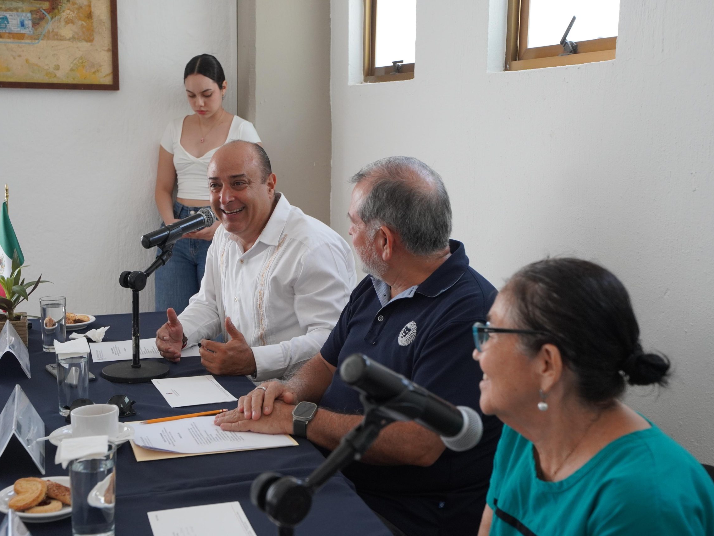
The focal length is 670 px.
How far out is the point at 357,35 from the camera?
365 cm

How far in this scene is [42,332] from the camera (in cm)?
219

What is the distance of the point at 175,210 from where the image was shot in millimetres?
3955

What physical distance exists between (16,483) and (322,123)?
10.2 feet

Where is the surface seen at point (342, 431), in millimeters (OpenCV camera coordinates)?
(-33, 370, 1505)

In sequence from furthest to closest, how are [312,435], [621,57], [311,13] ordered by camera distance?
[311,13]
[621,57]
[312,435]

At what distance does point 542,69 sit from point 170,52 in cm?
263

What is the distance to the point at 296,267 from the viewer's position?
2.28 m

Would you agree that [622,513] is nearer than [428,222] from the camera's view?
Yes

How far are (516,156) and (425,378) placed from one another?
1.01 meters

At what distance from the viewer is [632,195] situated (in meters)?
1.76

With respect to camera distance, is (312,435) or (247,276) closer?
(312,435)

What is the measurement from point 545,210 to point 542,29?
69 cm

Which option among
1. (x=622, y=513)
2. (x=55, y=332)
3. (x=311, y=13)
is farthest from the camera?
(x=311, y=13)

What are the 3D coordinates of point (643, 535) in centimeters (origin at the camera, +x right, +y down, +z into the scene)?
(38, 36, 89)

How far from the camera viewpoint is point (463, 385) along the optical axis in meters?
1.51

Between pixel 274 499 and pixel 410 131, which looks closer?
pixel 274 499

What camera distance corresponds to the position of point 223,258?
2614 millimetres

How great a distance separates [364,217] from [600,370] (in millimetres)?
909

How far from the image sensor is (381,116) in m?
3.26

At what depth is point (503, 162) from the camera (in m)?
2.30

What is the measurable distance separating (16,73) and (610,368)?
3.71 meters

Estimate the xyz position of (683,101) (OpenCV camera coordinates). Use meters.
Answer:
(0.78, -0.40, 1.61)
